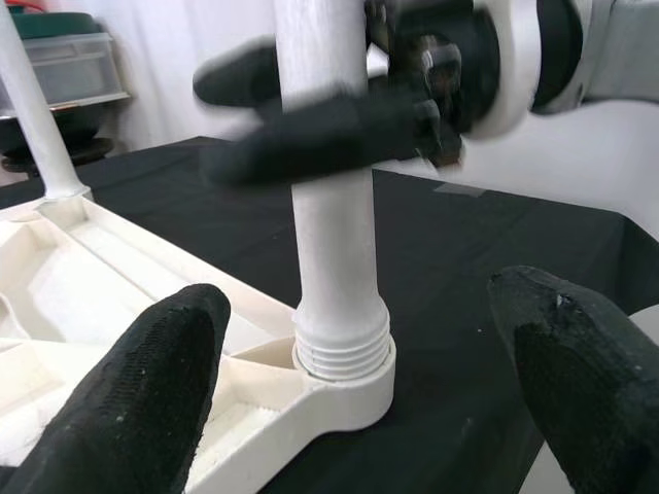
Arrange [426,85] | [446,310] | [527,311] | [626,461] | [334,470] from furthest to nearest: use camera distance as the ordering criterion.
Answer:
[446,310], [334,470], [426,85], [527,311], [626,461]

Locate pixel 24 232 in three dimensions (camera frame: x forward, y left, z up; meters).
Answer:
(0.472, 0.356, 0.016)

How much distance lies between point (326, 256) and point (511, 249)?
0.952 feet

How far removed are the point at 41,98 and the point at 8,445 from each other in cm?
45.0

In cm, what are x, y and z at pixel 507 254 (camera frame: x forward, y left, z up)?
(43.2, -17.4, -0.9)

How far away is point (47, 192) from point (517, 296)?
63.0 centimetres

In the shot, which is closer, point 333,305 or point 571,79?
point 571,79

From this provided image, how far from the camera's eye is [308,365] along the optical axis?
249 mm

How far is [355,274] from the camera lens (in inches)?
8.92

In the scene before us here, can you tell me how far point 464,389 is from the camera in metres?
0.27

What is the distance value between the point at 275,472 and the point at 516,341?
0.19 m

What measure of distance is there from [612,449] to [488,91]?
121mm

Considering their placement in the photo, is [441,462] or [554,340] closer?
[554,340]

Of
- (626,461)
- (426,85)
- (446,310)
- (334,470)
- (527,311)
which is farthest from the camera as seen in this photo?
(446,310)

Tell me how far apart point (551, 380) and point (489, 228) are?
1.436 ft

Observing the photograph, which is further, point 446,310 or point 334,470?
point 446,310

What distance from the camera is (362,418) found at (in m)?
0.25

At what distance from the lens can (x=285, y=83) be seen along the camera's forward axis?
0.598 ft

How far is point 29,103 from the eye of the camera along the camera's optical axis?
19.82 inches

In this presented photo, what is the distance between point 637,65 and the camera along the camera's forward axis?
0.16m

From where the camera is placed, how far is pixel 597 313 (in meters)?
0.07

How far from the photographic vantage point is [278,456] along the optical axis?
0.752 ft

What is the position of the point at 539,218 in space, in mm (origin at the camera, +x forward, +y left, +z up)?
(504, -242, 33)
